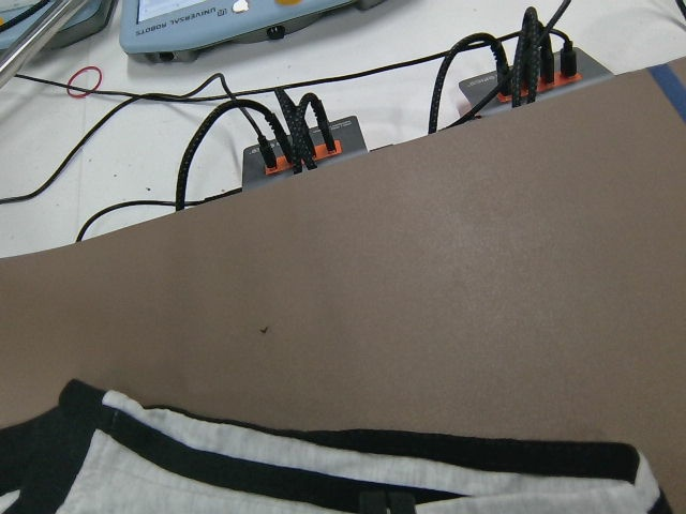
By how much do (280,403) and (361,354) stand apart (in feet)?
0.129

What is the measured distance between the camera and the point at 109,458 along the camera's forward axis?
20.5 centimetres

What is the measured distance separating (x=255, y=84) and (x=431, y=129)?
0.208 meters

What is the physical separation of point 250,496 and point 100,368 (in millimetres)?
96

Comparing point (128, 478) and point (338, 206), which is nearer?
point (128, 478)

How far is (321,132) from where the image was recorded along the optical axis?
34.2cm

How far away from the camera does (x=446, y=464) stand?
0.179 m

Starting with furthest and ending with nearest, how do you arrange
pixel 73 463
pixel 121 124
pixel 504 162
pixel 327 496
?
pixel 121 124
pixel 504 162
pixel 73 463
pixel 327 496

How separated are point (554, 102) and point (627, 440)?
0.163 metres

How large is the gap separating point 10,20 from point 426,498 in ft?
1.971

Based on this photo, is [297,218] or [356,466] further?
[297,218]

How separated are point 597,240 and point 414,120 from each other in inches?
8.25

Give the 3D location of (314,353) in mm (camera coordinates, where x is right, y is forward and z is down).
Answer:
(-13, 214, 43)

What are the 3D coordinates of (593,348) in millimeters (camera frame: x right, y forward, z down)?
(98, 194, 37)

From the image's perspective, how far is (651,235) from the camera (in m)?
0.211

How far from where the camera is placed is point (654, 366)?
0.613 ft

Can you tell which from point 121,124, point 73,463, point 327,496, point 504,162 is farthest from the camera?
point 121,124

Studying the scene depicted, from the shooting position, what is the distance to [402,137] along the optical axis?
1.262 ft

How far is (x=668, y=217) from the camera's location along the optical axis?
8.38 inches

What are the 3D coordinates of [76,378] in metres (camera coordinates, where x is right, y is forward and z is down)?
(-0.124, 0.230, 0.057)

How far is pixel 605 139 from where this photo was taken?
0.237 m

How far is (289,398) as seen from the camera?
207 mm

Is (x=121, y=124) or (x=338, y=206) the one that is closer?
(x=338, y=206)
